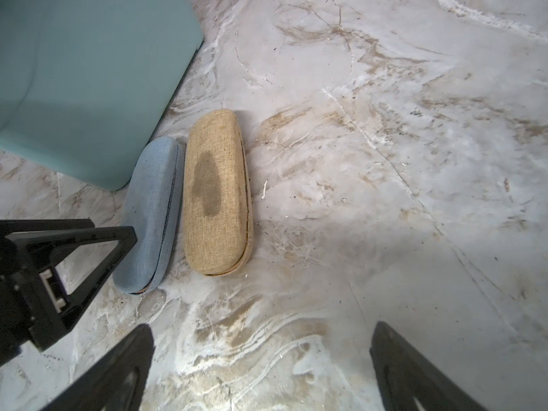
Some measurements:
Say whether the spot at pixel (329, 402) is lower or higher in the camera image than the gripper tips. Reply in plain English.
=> In the camera image, the spot at pixel (329, 402) appears lower than the gripper tips.
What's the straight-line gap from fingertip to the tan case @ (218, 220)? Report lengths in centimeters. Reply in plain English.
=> The gap from the gripper tips to the tan case @ (218, 220) is around 11.1 centimeters.
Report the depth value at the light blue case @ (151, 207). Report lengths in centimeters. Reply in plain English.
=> The estimated depth of the light blue case @ (151, 207) from the camera is 22.3 centimeters.
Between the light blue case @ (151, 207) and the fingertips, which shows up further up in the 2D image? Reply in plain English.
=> The light blue case @ (151, 207) is further up in the 2D image.
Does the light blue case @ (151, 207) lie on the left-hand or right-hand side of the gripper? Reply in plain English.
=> The light blue case @ (151, 207) lies to the gripper's left.
